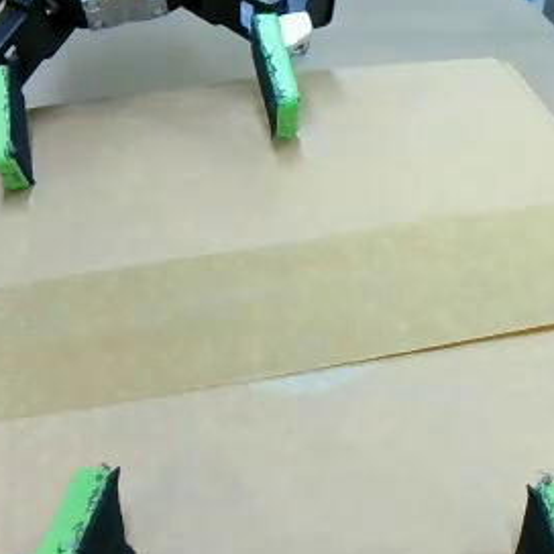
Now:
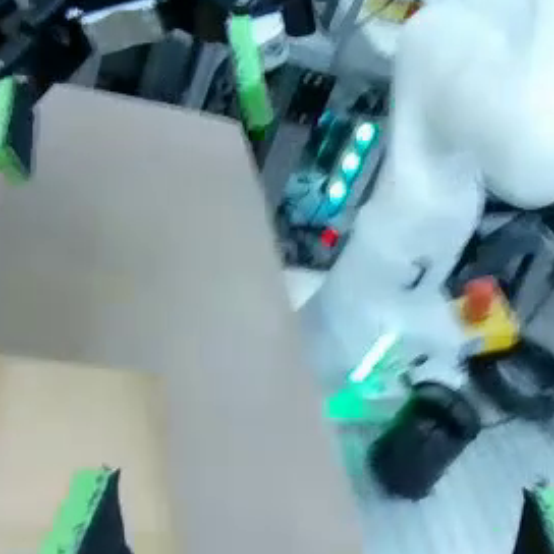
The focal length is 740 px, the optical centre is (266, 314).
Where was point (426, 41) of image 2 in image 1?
out of view
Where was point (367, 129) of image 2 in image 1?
out of view
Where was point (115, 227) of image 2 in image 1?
[351, 11]
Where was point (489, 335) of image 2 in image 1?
out of view
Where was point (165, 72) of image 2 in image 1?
out of view
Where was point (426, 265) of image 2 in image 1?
out of view
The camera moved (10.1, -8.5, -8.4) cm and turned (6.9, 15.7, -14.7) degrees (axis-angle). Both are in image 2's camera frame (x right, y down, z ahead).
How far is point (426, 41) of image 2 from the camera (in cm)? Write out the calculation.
Match in image 1: out of view, so can't triangulate
Depth by eye ≈ 66.0 cm
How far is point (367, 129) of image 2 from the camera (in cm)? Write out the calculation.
Match in image 1: out of view, so can't triangulate
Depth by eye ≈ 210.9 cm
